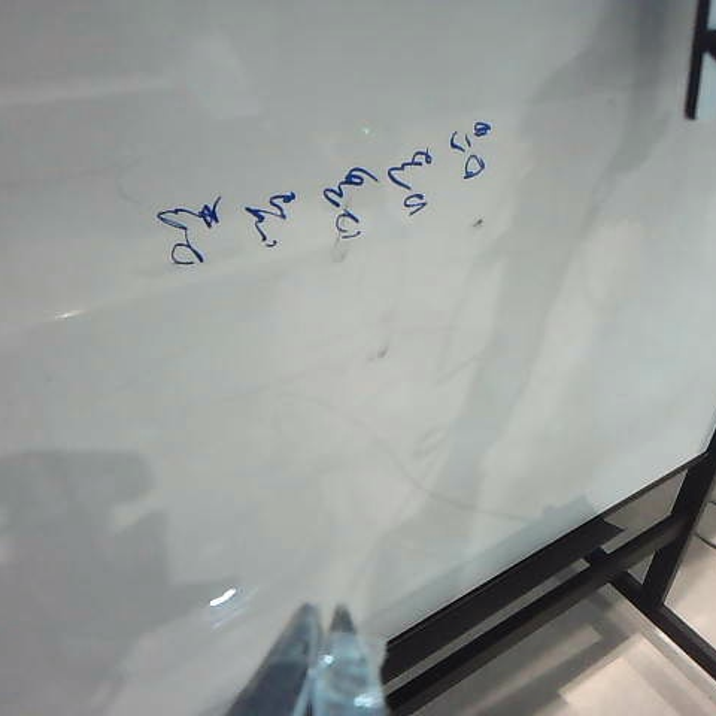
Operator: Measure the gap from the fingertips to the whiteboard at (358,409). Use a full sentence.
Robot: From the fingertips, the distance to the whiteboard at (358,409) comes to 425 millimeters.
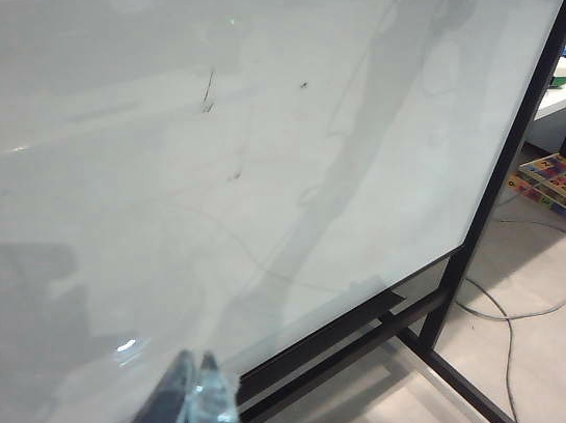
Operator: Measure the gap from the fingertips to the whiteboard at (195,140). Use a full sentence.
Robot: From the fingertips, the distance to the whiteboard at (195,140) comes to 366 millimeters.
